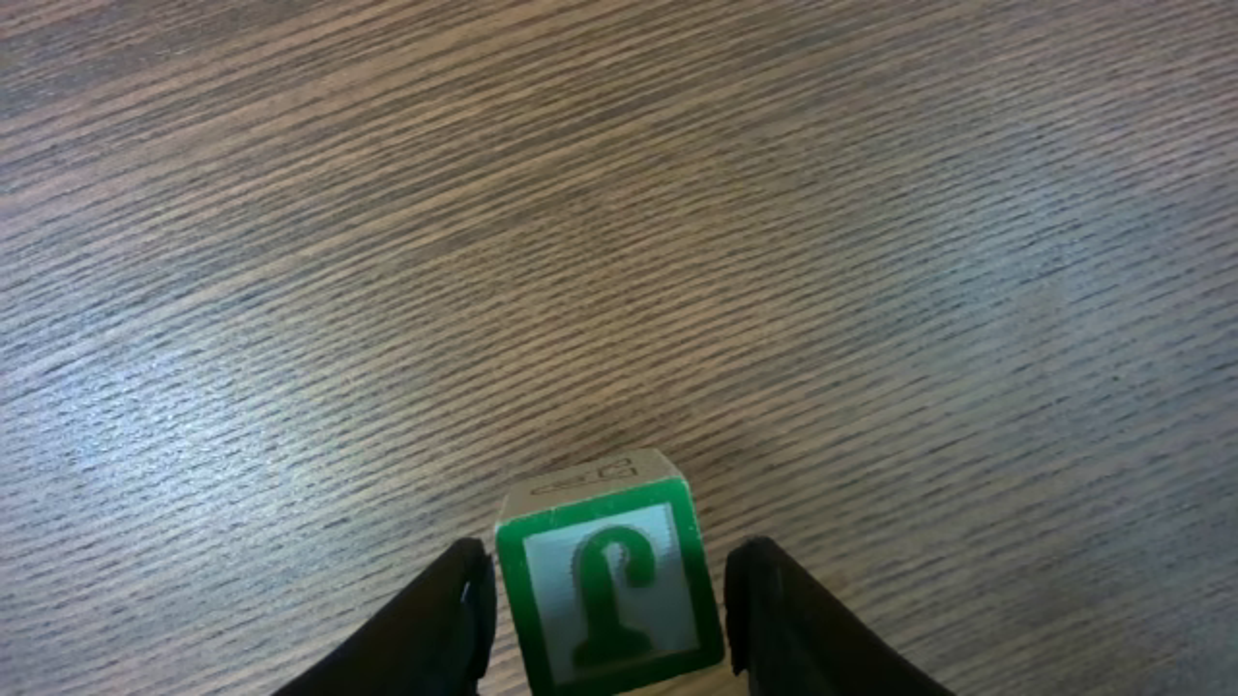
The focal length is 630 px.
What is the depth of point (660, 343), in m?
0.125
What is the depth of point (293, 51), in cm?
12.0
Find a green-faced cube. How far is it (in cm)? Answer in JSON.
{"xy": [594, 532], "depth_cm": 9.1}
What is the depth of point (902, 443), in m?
0.129
